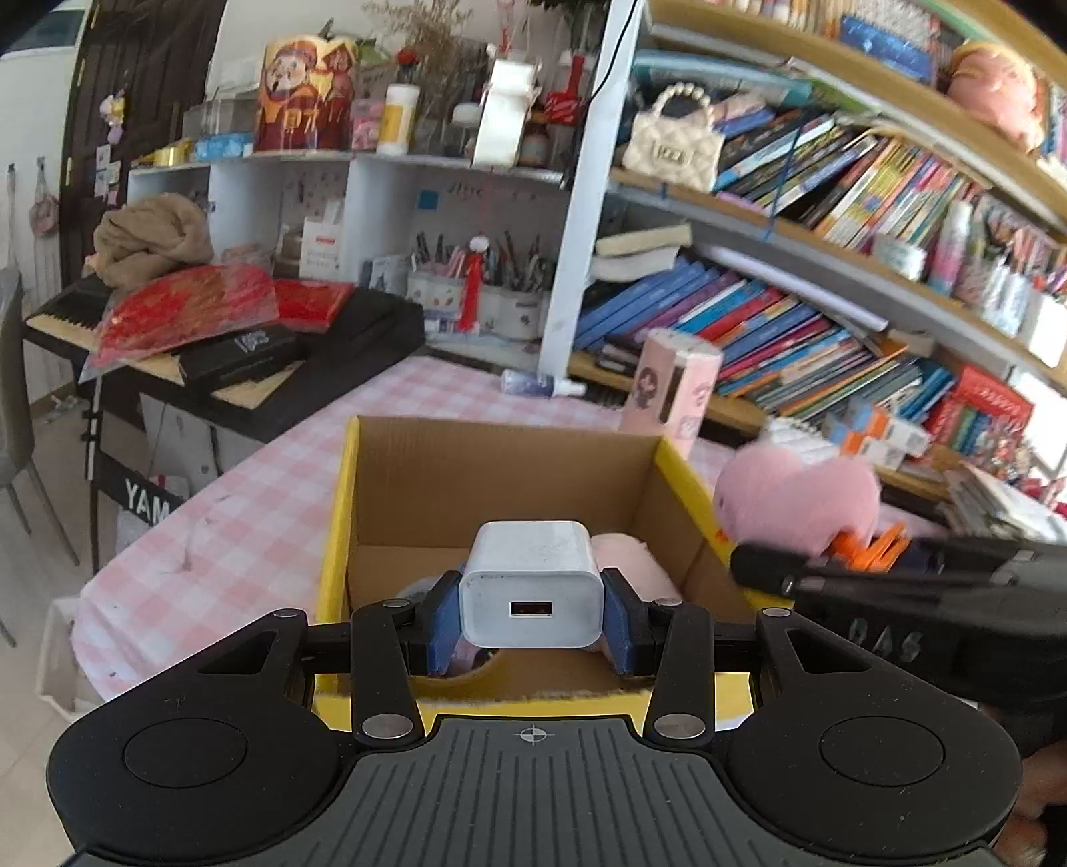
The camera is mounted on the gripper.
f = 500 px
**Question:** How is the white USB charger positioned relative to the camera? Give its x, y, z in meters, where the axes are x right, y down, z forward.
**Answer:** (-0.002, 0.032, 0.124)

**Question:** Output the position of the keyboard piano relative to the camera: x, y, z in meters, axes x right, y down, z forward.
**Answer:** (-0.332, -0.113, 0.579)

